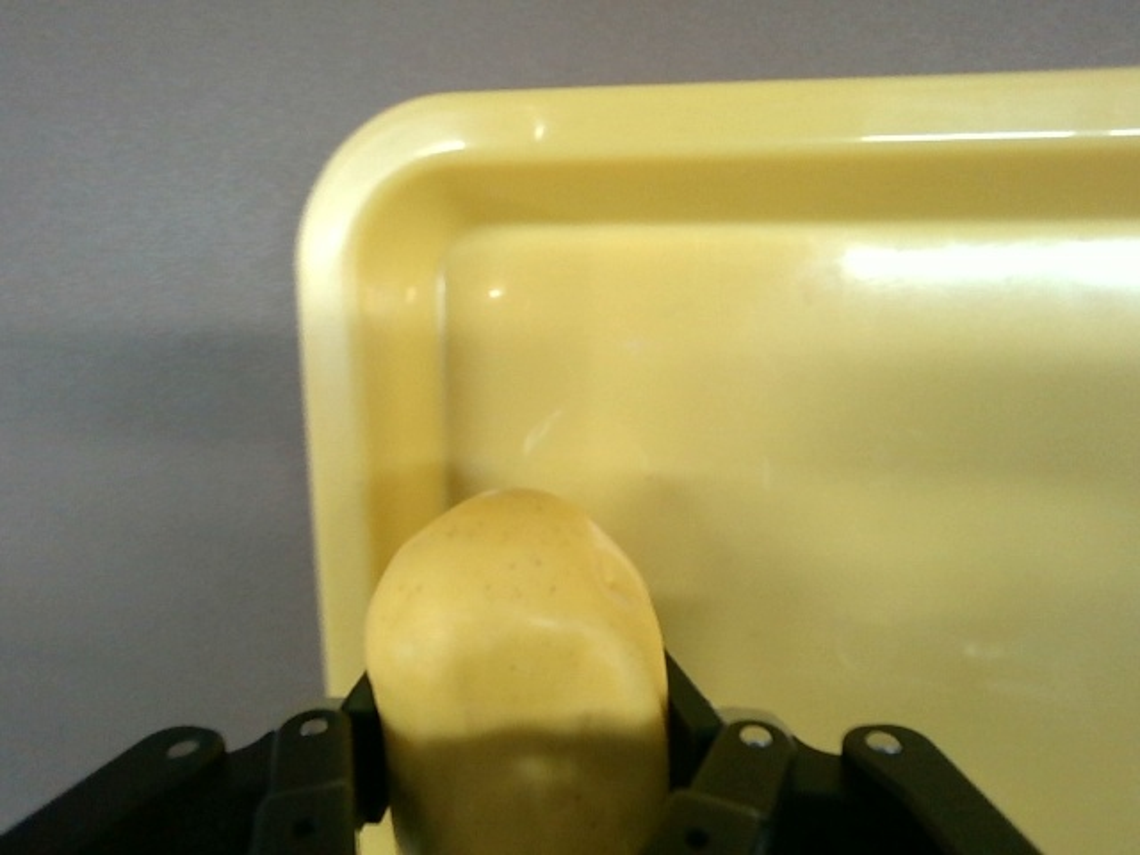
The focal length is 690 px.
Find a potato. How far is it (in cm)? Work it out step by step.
Position in the image: (515, 686)
Endpoints: (367, 672), (665, 672)
Size in the image = 665 - 367 = 298 px
Actual size ≈ 5.4 cm
Distance = focal length · actual size / size in the image = 690 · 5.4 / 298 = 12.5 cm
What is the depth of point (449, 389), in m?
0.192
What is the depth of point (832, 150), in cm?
15.2
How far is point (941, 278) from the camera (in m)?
0.169
